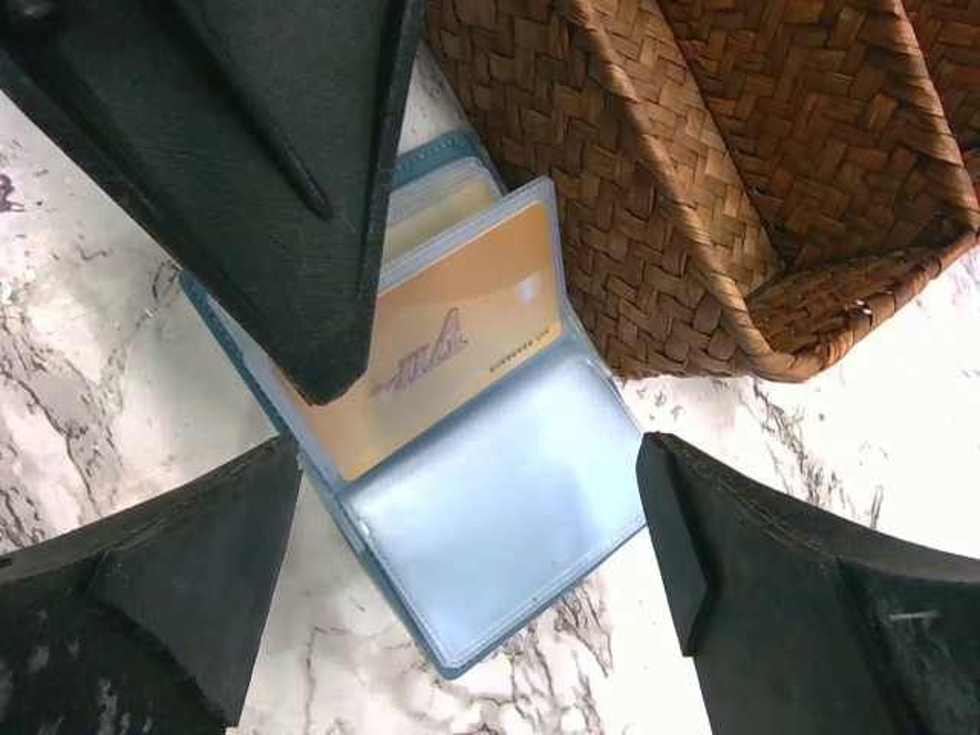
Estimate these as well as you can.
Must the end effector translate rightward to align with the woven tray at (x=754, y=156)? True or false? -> True.
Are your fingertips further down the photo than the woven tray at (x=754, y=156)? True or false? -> True.
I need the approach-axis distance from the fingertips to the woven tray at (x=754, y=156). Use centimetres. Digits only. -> 13.7
